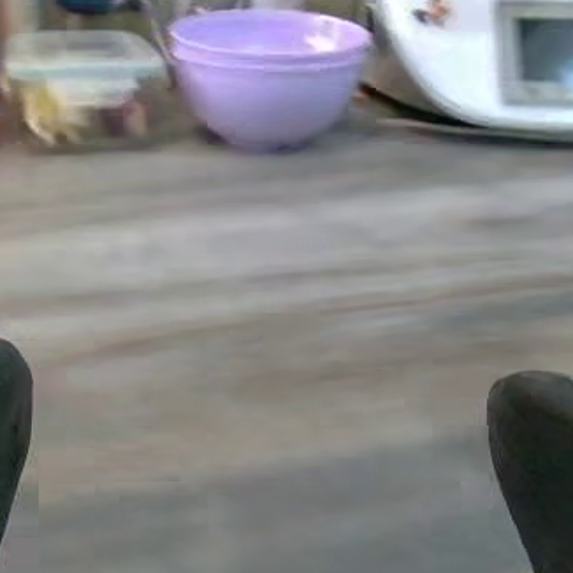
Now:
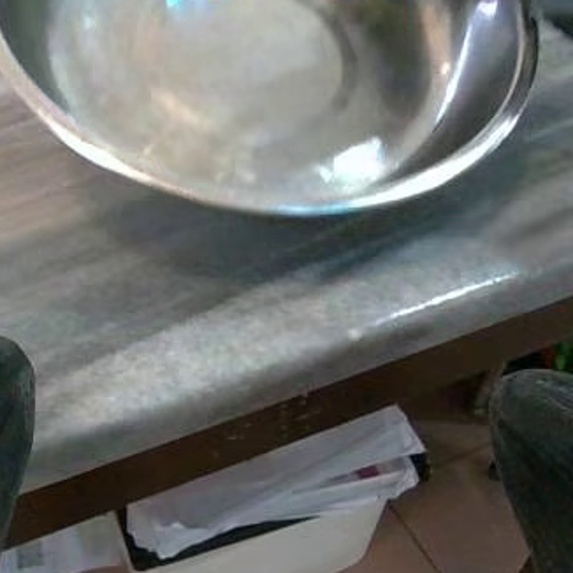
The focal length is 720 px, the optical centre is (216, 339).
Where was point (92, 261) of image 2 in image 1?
[344, 502]
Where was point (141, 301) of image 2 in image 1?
[392, 558]
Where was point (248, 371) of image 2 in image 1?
out of view
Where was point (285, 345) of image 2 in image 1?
out of view
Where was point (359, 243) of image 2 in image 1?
out of view
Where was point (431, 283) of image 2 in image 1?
out of view
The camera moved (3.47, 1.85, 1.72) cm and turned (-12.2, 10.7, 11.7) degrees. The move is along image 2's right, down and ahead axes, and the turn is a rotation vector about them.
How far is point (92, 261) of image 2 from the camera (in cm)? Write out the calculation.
In image 1: (344, 502)
Lens distortion: small
With the camera's turn undone = (344, 502) rotated by (12.2, -10.7, -11.7) degrees = (221, 331)
Disparity in x = 221 - 92 = 129 px
Pixels from centre = 221 - 216 = 5 px
Depth = (focal length * move right - pixels from centre * move ahead) / disparity = (720 * 3.47 - 5 * 1.72) / 129 = (2498.4 - 8.6) / 129 = 2489.8 / 129 = 19.3 cm
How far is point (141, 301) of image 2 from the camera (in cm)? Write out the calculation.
In image 1: (392, 558)
Lens distortion: small
With the camera's turn undone = (392, 558) rotated by (12.2, -10.7, -11.7) degrees = (274, 371)
Disparity in x = 274 - 141 = 133 px
Pixels from centre = 274 - 216 = 58 px
Depth = (focal length * move right - pixels from centre * move ahead) / disparity = (720 * 3.47 - 58 * 1.72) / 133 = (2498.4 - 99.76) / 133 = 2398.64 / 133 = 18.0 cm
